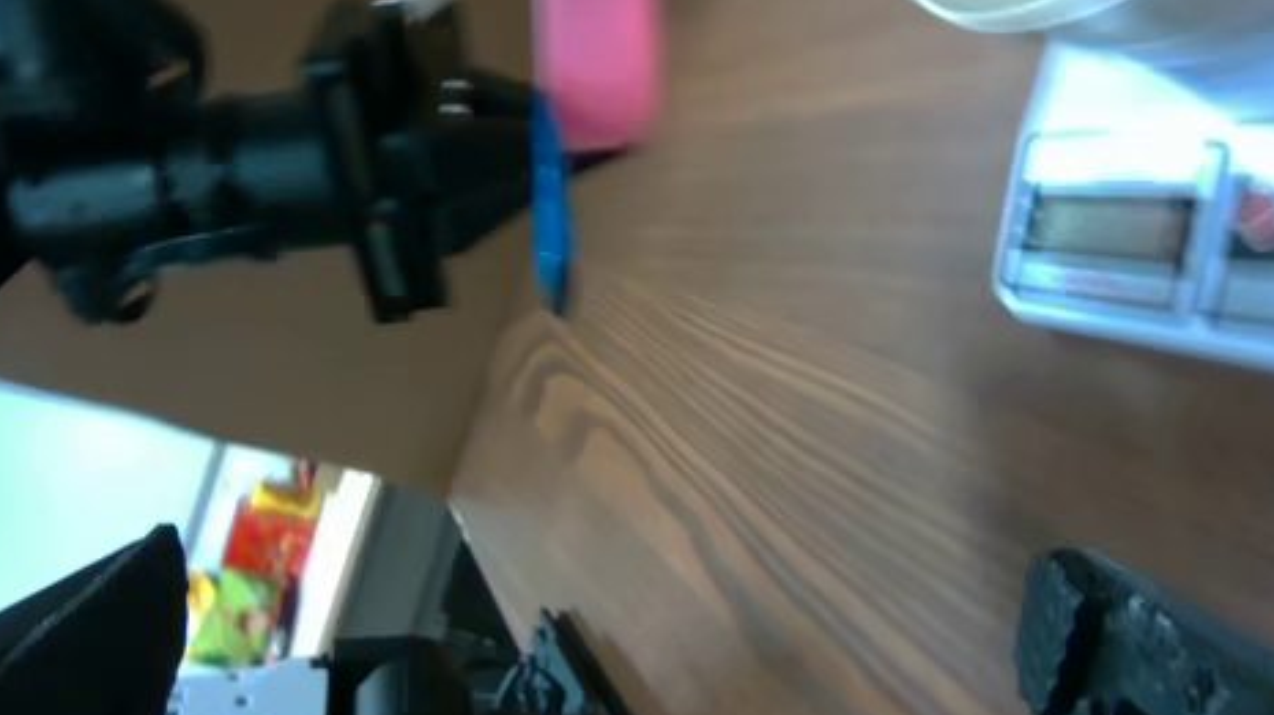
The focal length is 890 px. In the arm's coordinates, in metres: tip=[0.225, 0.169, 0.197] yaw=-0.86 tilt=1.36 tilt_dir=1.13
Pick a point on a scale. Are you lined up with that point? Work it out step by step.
Scale: at (1258, 209)
Going straight down, the gripper lands: right of the picture
Error right in the picture ≈ 0.010 m (measured in the arm's xy plane; from this camera angle, the point appears left of the landing spot)
Error up in the picture ≈ 0.128 m
Picture right, in the arm's axes = (cos(yaw), sin(yaw)) = (cos(-0.86), sin(-0.86)) = (0.652, -0.758)
Picture up, in the arm's axes = (-sin(yaw), cos(yaw)) = (0.758, 0.652)
Move = error right · picture right + error up · picture up = 0.010 · (0.652, -0.758) + 0.128 · (0.758, 0.652) = (0.104, 0.076) m
Target = tip + move = (0.225, 0.169) + (0.104, 0.076) = (0.329, 0.245) m
Length of the move = √(0.104² + 0.076²) = 0.129 m
Lined up (within 0.02 m)? 0.129 ≥ 0.02, so no
